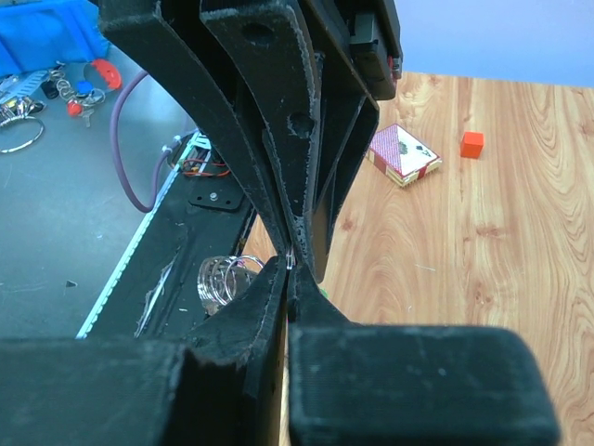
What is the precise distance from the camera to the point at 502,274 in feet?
1.436

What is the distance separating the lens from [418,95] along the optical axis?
640 millimetres

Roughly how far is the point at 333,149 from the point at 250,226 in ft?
1.196

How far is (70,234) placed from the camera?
1.681 ft

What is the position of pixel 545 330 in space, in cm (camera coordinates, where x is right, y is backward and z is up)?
(25.2, -39.6, -10.9)

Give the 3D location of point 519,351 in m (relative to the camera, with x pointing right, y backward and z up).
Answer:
(0.019, -0.033, -0.011)

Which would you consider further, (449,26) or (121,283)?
(449,26)

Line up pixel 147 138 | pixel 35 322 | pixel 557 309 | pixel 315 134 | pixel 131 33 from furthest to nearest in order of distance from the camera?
pixel 147 138
pixel 35 322
pixel 557 309
pixel 315 134
pixel 131 33

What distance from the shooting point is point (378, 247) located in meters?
0.471

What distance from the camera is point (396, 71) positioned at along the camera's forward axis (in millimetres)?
157

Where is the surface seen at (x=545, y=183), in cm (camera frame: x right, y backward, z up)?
(32.6, -51.2, 5.2)

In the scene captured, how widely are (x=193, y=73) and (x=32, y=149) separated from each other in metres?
0.643

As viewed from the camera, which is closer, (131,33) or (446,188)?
(131,33)

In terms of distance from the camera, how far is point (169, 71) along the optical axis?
0.109 m

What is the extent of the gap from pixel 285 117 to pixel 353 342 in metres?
0.094

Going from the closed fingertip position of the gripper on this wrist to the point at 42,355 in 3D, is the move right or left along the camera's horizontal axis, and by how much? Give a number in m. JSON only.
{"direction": "left", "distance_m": 0.019}

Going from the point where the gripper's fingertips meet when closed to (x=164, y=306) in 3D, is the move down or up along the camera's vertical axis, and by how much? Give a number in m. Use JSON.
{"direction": "down", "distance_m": 0.074}

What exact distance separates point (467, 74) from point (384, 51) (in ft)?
2.181

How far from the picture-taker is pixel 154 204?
53.2 cm

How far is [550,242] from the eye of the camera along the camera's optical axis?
0.458m

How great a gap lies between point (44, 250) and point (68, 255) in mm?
36

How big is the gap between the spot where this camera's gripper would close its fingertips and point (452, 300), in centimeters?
32.9

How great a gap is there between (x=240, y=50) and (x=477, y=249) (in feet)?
1.416

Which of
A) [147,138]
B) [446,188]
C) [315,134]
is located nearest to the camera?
[315,134]

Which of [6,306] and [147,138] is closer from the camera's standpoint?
[6,306]

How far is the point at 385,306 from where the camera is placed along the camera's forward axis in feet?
1.395

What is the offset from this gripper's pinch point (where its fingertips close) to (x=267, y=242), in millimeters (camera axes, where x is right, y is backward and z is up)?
(-32, -338, -6)
